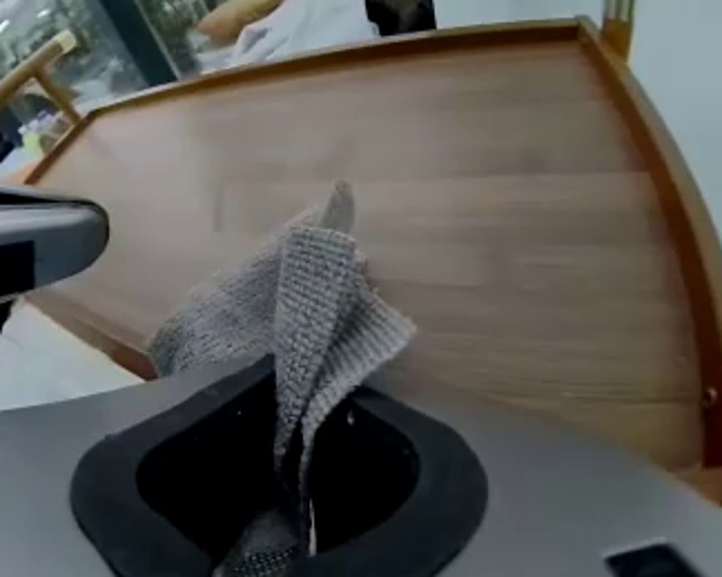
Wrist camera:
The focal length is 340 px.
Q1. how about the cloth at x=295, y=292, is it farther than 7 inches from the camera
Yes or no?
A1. no

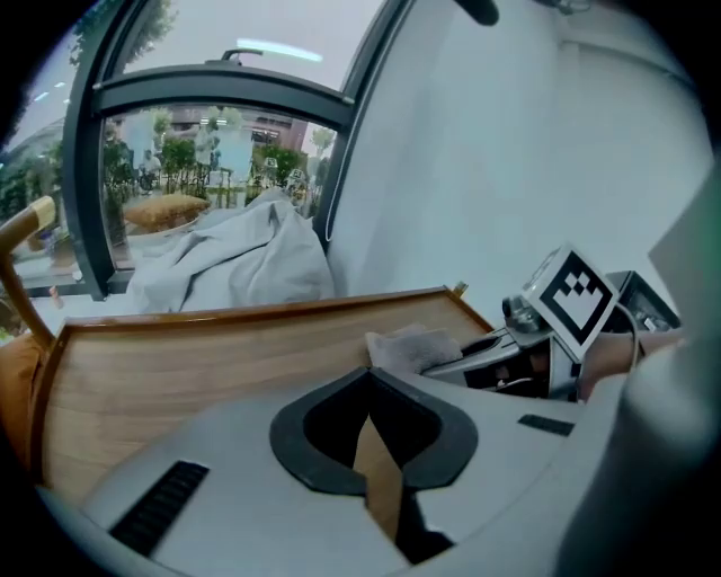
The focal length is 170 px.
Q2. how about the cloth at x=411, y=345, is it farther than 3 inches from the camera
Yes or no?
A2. yes

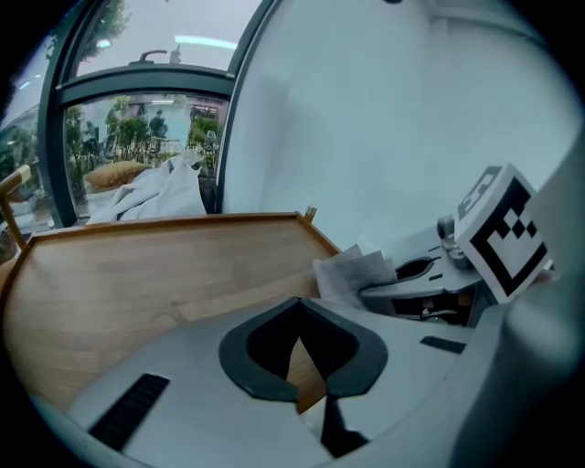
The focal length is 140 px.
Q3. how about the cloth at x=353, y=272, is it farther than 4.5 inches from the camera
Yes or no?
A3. yes

